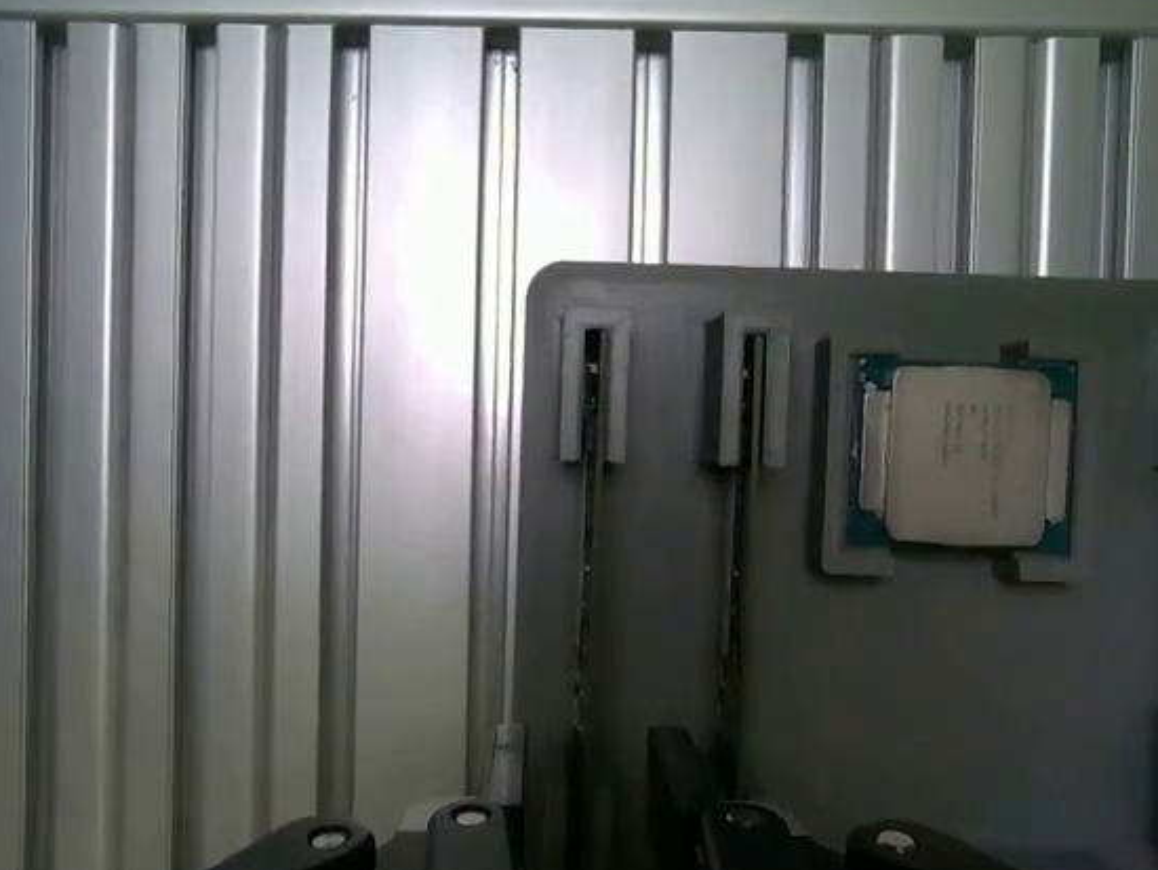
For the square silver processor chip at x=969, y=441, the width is 3.9 cm.
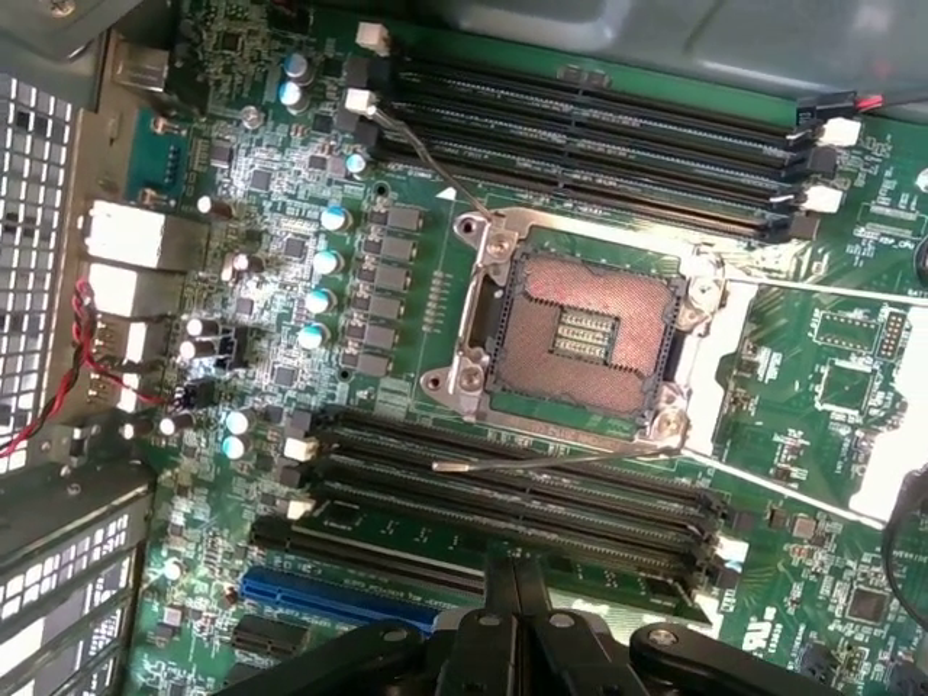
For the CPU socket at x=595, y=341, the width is 8.6 cm.
